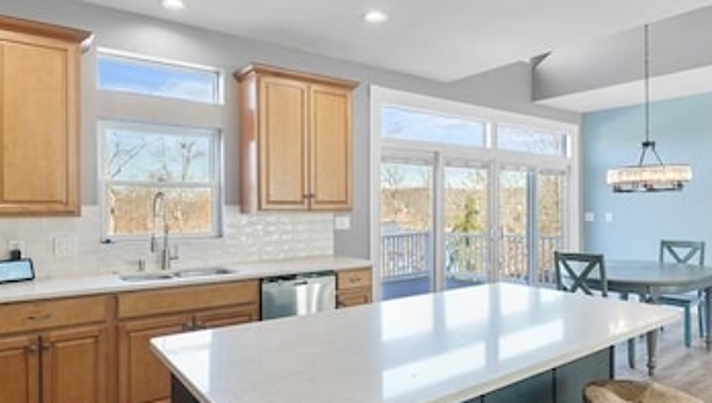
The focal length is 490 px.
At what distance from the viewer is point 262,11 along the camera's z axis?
3.31 meters

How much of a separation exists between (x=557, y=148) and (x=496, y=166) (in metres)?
1.61

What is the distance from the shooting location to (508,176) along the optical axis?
20.6 ft

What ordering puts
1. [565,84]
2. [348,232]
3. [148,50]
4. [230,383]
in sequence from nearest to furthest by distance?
[230,383], [148,50], [348,232], [565,84]

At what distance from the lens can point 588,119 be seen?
286 inches

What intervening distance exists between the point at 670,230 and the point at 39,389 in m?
6.99

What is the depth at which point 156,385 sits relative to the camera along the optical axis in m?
2.79

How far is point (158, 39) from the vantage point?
135 inches

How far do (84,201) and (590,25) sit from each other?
3.73 metres

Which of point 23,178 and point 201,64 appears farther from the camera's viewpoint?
point 201,64

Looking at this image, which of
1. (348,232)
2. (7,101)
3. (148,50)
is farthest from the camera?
(348,232)

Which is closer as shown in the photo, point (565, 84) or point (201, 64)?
point (201, 64)

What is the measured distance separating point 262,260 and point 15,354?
181 centimetres

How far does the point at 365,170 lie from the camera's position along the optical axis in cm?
459

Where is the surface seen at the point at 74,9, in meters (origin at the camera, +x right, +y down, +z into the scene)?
(-1.83, -1.24, 3.10)

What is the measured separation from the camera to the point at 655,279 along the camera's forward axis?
4.11 meters

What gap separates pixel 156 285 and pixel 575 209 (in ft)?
20.1

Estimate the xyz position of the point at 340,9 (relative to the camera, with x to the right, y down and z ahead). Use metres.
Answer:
(-0.12, -1.28, 3.30)

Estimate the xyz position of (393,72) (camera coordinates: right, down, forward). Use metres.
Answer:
(0.35, -1.26, 4.85)

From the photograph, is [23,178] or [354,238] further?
[354,238]

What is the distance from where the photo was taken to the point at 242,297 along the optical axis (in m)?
3.11

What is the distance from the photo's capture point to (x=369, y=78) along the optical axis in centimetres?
465

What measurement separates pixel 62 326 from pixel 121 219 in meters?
0.97
